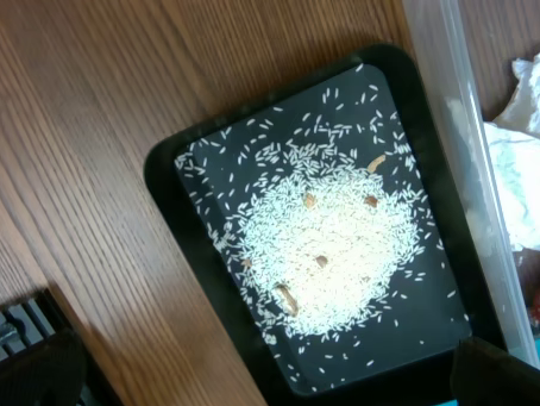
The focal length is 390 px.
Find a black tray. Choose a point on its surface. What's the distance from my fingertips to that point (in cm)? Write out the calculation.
Where the fingertips would meet: at (266, 352), depth ≈ 9.5 cm
Black tray: at (370, 398), depth ≈ 33.5 cm
Ahead = object depth - fingertip depth = 33.5 - 9.5 = 24.0 cm
Right of the fingertips ≈ 8.8 cm
Down from the fingertips ≈ 12.6 cm
Straight-line distance = √(ahead² + right² + down²) = √(24.0² + 8.8² + 12.6²) = 28.5 cm
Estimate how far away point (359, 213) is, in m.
0.297
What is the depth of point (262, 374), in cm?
34.4
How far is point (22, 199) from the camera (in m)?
0.313
